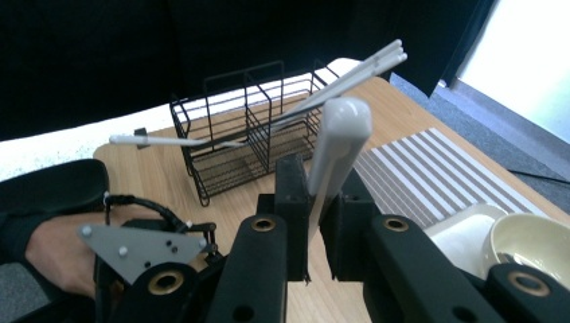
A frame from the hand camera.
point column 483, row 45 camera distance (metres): 1.55
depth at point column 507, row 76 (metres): 1.51
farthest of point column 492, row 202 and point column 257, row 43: point column 257, row 43
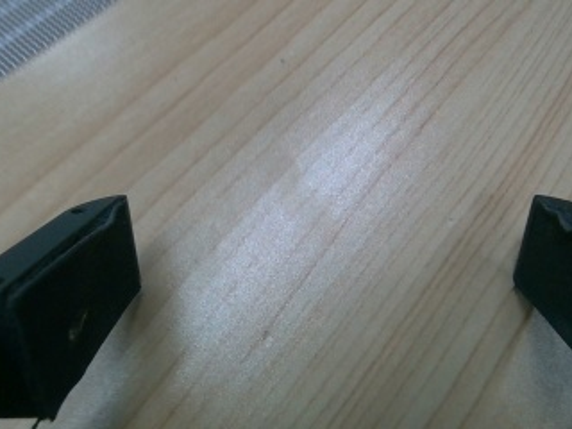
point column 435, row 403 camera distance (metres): 0.09
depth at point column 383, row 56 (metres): 0.12
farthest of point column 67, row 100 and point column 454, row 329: point column 67, row 100
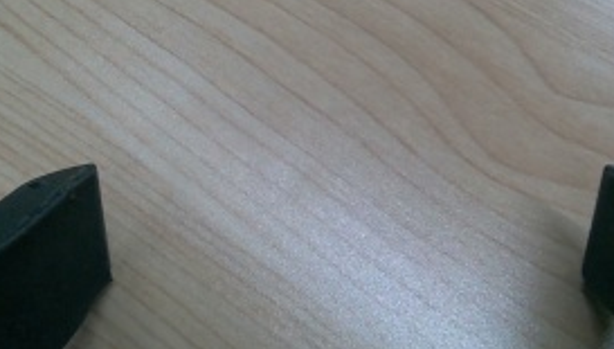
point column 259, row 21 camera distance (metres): 0.12
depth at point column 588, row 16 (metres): 0.12
